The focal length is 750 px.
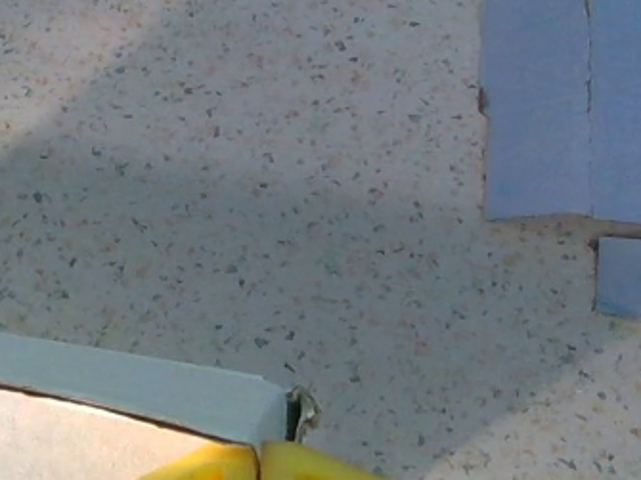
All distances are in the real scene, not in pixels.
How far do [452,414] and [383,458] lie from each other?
25 millimetres

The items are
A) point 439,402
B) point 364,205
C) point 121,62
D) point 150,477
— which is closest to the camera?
point 150,477

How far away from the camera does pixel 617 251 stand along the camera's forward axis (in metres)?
0.242

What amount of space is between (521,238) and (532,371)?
0.141 feet

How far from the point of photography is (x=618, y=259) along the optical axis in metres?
0.242

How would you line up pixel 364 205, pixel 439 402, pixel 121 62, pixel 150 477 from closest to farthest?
1. pixel 150 477
2. pixel 439 402
3. pixel 364 205
4. pixel 121 62

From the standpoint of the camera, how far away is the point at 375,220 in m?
0.254

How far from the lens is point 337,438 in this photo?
0.760 ft

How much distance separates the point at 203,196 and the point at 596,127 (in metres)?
0.130

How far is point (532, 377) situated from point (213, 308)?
102 millimetres

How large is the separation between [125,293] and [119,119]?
0.067 metres

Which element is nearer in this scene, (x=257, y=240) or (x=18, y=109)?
(x=257, y=240)

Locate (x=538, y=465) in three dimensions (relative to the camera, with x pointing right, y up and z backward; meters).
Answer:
(0.063, -0.066, -0.227)

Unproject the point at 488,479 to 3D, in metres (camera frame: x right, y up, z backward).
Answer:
(0.049, -0.070, -0.226)

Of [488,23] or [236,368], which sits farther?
[488,23]

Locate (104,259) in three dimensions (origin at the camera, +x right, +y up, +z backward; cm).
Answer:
(-7.5, -0.7, -25.4)

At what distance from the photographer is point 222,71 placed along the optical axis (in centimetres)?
27.6

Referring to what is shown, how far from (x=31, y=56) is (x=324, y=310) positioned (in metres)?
0.153

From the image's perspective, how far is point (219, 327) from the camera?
0.244m

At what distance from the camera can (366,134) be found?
0.869 feet

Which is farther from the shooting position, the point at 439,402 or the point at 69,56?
the point at 69,56

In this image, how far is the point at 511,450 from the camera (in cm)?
22.9

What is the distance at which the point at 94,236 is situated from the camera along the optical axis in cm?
25.7
